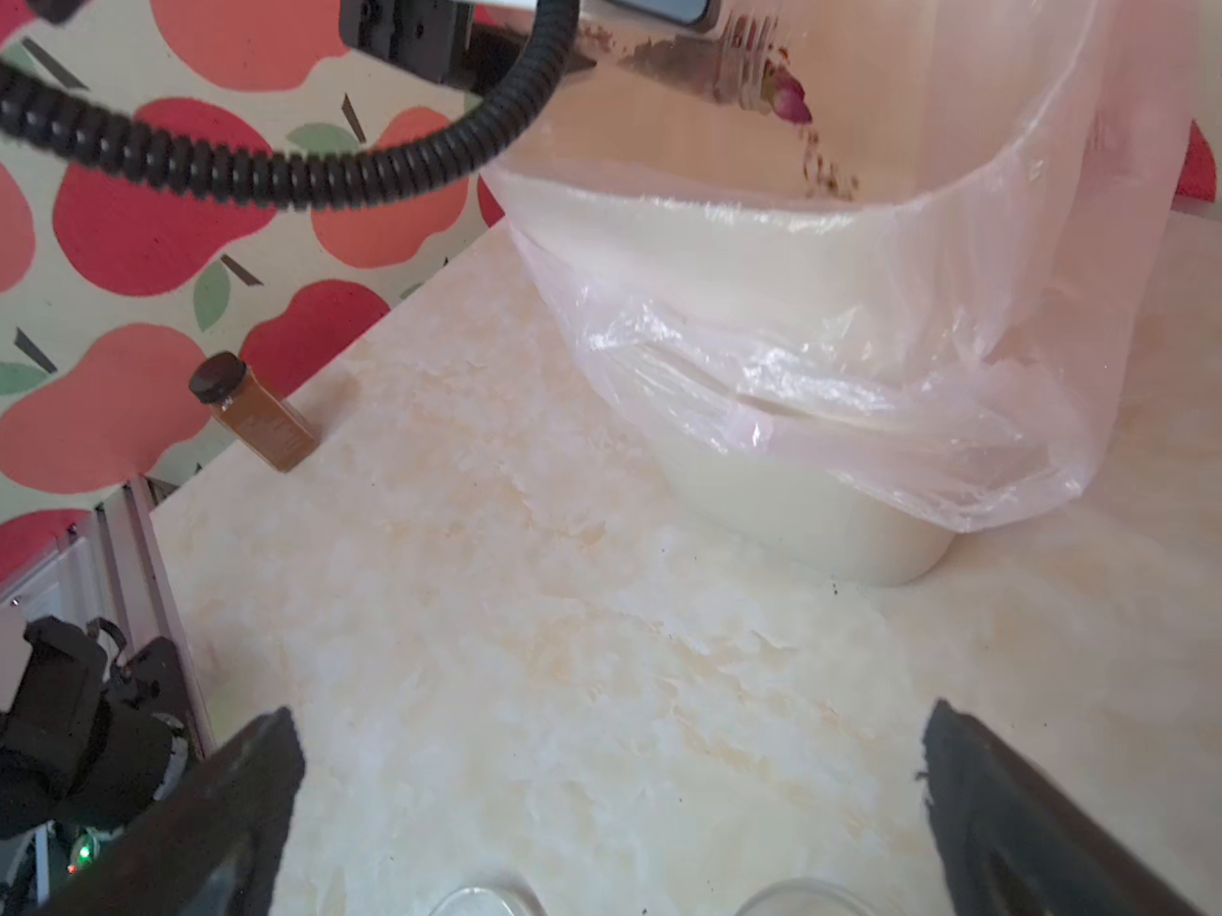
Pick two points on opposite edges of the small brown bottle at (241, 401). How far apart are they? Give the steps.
Physical size ≈ 11.2 cm
Edge pixels: (202, 364), (303, 459)
Apparent size = √((303 - 202)² + (459 - 364)²) = 139 px
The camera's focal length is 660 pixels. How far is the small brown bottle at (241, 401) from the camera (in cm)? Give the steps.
Depth = focal length · physical size / apparent size = 660 · 11.2 / 139 = 53.2 cm
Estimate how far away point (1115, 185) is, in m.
0.227
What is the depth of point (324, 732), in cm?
43.2
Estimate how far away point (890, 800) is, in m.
0.314
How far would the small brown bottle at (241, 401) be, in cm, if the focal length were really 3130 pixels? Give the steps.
Depth = focal length · physical size / apparent size = 3130 · 11.2 / 139 = 252.2 cm
